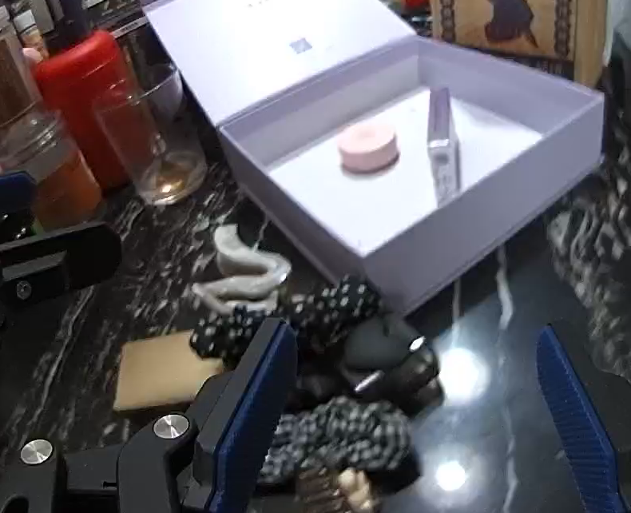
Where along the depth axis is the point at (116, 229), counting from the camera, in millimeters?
Looks like 443 mm.

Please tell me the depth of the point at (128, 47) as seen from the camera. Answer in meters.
Looks like 0.511 m.

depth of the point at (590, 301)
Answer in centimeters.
I'd estimate 25.0 cm.

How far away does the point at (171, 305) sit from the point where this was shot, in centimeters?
The depth is 34.8 cm.

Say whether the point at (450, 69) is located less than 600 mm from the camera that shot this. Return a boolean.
True

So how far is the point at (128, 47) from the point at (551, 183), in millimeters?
About 476 mm apart.

